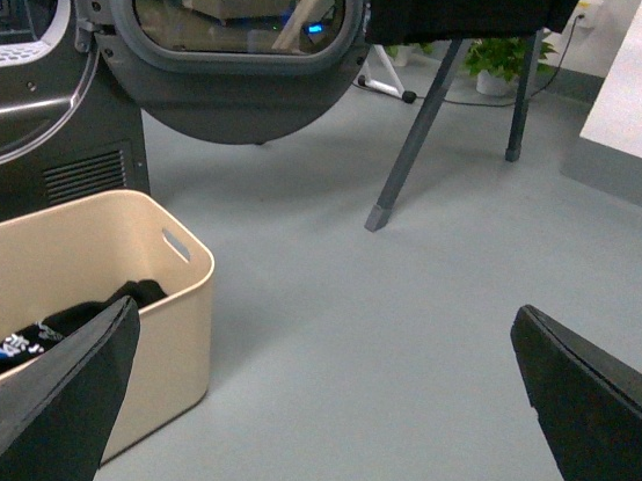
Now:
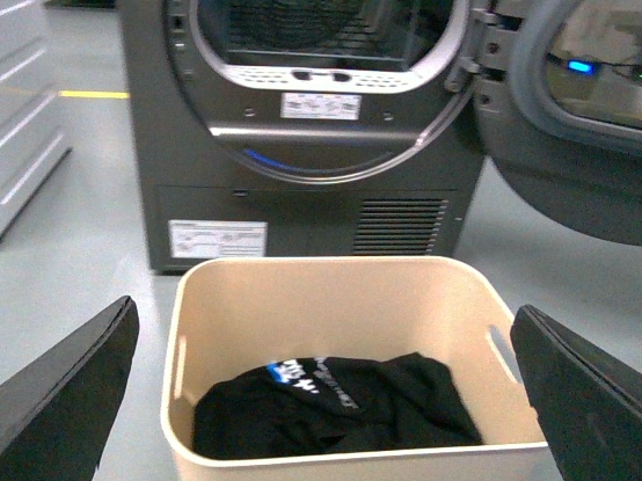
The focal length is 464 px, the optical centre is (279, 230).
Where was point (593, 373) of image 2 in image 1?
on the gripper
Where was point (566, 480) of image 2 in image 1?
on the gripper
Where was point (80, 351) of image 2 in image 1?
on the gripper
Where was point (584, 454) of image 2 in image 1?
on the gripper
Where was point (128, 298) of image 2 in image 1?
moved
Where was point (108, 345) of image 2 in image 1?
on the gripper
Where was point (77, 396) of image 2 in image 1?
on the gripper
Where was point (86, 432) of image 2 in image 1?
on the gripper
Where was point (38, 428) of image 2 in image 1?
on the gripper
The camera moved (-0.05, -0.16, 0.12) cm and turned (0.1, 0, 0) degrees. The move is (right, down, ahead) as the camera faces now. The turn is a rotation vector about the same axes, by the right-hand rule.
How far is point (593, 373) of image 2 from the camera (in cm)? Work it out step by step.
Match in image 1: it moves with the camera, so can't triangulate
Estimated depth: about 7.6 cm
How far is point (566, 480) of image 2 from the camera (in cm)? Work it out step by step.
Match in image 1: it moves with the camera, so can't triangulate
Estimated depth: about 8.5 cm
